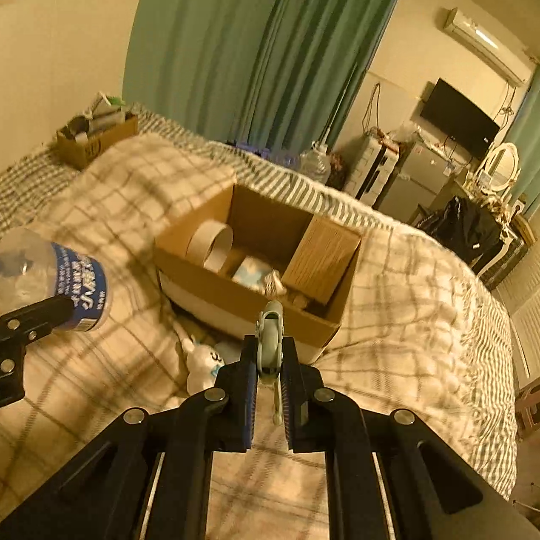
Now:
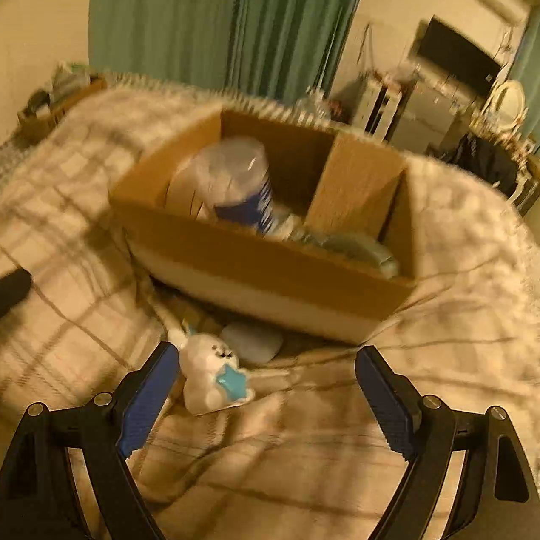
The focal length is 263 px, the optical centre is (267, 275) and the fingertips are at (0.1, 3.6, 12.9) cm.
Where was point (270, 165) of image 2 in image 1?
[263, 230]
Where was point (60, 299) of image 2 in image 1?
[111, 308]
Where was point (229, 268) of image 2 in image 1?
[228, 304]
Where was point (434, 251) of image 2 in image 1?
[381, 308]
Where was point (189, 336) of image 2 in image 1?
[195, 345]
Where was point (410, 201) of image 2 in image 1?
[355, 270]
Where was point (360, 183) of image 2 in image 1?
[326, 253]
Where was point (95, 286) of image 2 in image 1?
[133, 303]
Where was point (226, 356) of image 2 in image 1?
[218, 360]
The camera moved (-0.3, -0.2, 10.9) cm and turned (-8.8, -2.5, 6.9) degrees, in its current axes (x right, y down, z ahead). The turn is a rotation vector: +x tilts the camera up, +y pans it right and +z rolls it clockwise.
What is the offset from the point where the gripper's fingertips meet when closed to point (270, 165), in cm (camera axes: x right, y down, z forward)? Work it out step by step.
Same point in image 1: (263, 230)
Lens distortion: too large to triangulate
Depth by eye ≈ 29.5 cm
Right of the camera ≈ 0.3 cm
Down from the camera ≈ -13.1 cm
From the fingertips = (right, down, depth) − fingertips = (0.3, -13.1, 29.5) − (0.1, 3.6, 12.9) = (0.2, -16.7, 16.6) cm
Between the fingers? no
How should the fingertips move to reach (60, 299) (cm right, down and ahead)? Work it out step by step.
Same point in image 1: (111, 308)
Lens distortion: too large to triangulate
Depth by eye ≈ 14.9 cm
Right of the camera ≈ -15.4 cm
Down from the camera ≈ 1.8 cm
From the fingertips = (right, down, depth) − fingertips = (-15.4, 1.8, 14.9) − (0.1, 3.6, 12.9) = (-15.5, -1.8, 2.0) cm
Between the fingers? no
